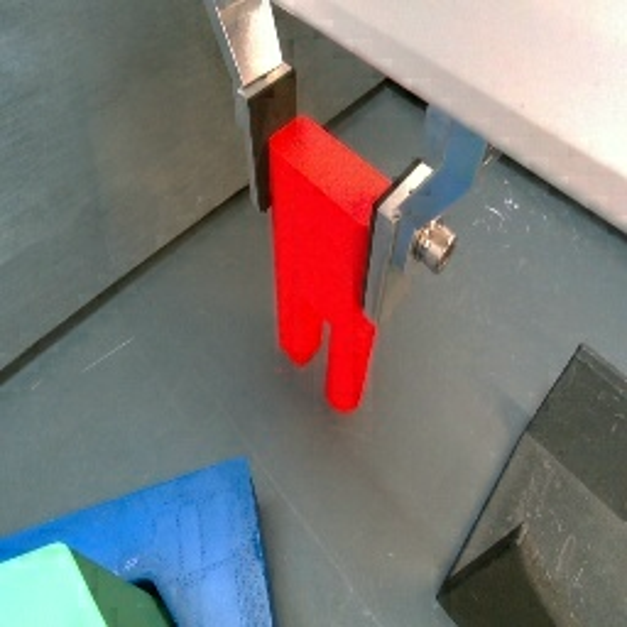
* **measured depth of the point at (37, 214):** 21 centimetres
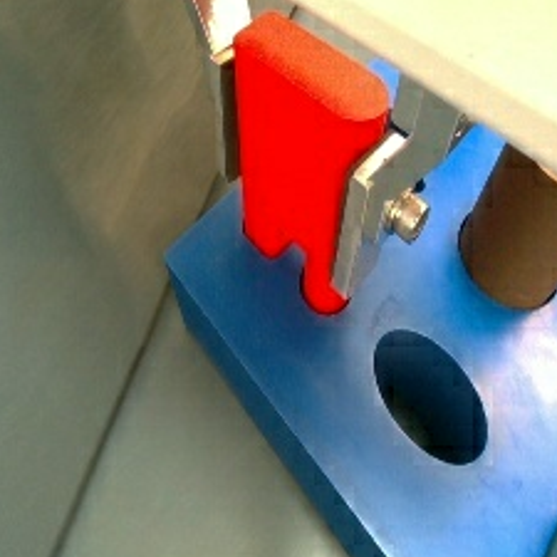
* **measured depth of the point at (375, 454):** 14 centimetres
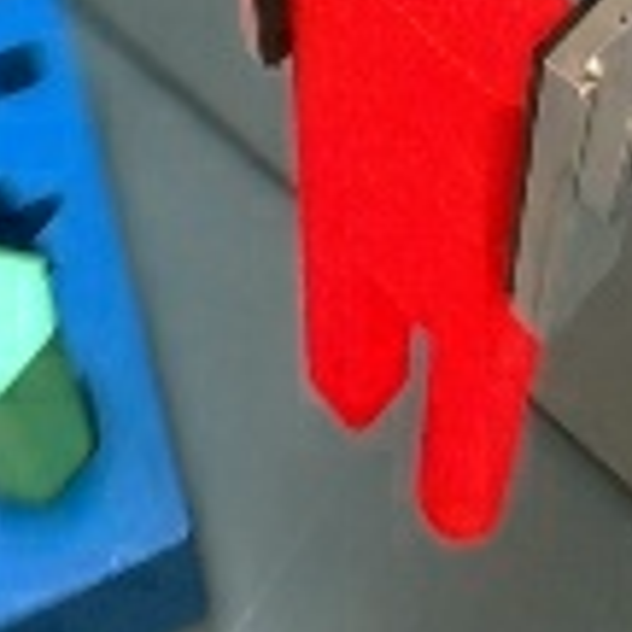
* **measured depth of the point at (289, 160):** 42 centimetres
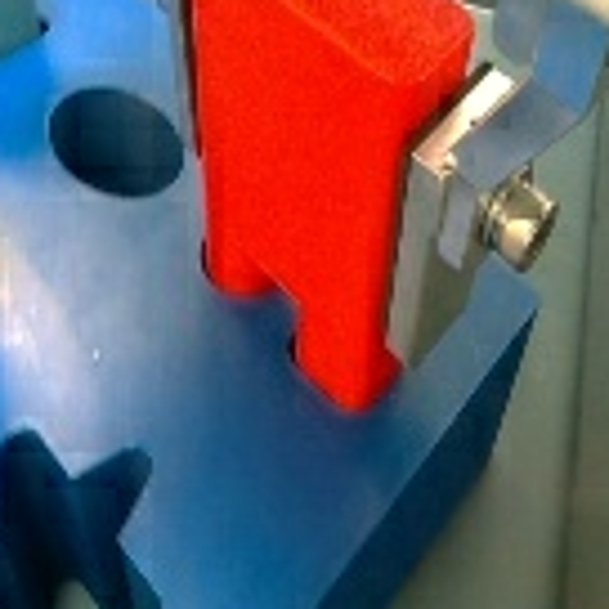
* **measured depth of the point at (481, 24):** 33 centimetres
